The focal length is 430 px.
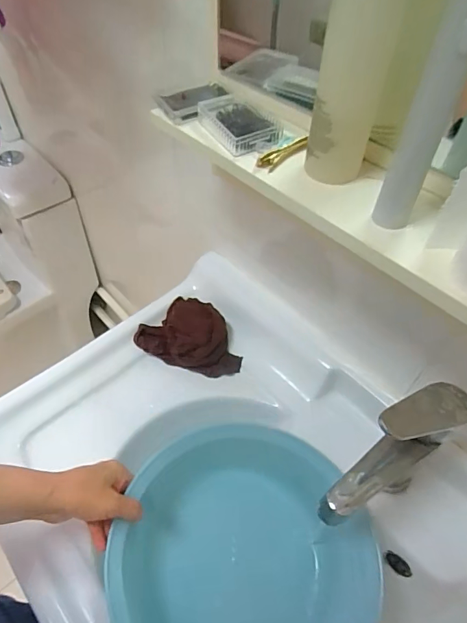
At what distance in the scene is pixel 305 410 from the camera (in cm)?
59.5

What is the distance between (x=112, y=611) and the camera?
43.0 centimetres

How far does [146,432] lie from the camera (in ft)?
1.931

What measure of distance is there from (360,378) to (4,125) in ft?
3.795

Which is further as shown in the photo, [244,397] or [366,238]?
[244,397]

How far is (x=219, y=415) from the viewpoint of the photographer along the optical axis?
606mm

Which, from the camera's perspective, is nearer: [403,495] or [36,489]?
[36,489]

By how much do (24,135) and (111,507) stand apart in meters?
1.127

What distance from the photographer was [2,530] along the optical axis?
44.7cm

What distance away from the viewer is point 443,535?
0.496 meters

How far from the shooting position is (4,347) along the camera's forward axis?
1.318 meters

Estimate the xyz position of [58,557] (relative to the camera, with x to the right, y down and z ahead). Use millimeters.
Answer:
(-193, 271, 448)

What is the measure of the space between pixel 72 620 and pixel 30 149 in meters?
1.100

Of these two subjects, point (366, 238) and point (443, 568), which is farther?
point (443, 568)

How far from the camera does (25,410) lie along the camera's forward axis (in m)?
0.563

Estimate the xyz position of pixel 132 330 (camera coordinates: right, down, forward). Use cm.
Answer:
(-15.4, 3.1, 64.2)

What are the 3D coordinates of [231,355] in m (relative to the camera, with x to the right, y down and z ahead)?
(-0.004, 0.067, 0.639)

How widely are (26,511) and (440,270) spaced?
0.413 metres

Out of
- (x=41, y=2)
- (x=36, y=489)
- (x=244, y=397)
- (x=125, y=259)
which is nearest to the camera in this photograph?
(x=36, y=489)

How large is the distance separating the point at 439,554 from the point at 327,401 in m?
0.209

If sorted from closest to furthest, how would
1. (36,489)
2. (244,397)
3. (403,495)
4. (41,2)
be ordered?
1. (36,489)
2. (403,495)
3. (244,397)
4. (41,2)

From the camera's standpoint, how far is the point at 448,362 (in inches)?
19.94

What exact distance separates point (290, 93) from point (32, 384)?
1.592 ft
